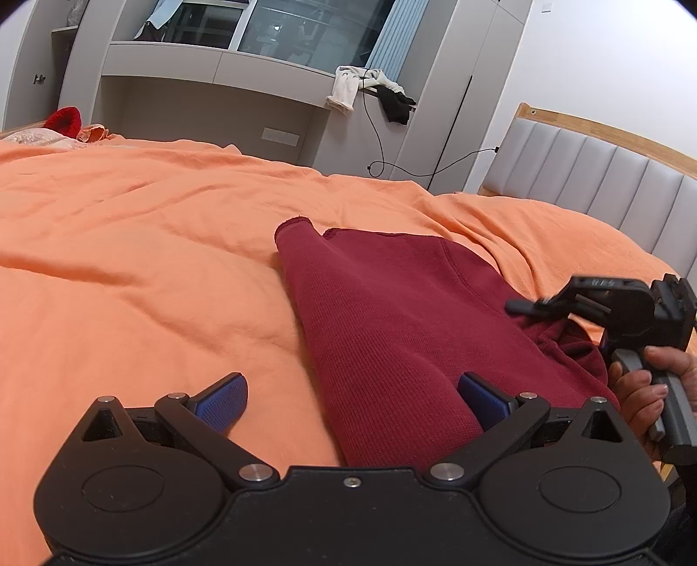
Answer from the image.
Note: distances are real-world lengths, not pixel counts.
Euclidean distance the point at (187, 431) to the point at (233, 464)	0.7 inches
viewer distance to the point at (187, 431)	2.9 inches
the point at (233, 464) or the point at (305, 153) farther away	the point at (305, 153)
front-most of the point at (411, 256), the point at (384, 299)	the point at (384, 299)
camera depth of the point at (572, 380)	7.2 inches
